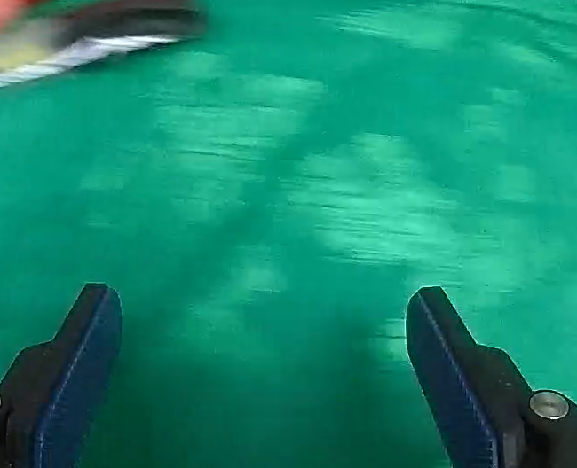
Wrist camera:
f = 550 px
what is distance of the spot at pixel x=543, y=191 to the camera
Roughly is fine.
18 cm
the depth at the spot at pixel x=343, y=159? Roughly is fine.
18 cm
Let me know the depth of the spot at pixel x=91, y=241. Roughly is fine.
16 cm
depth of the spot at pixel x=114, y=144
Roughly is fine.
18 cm
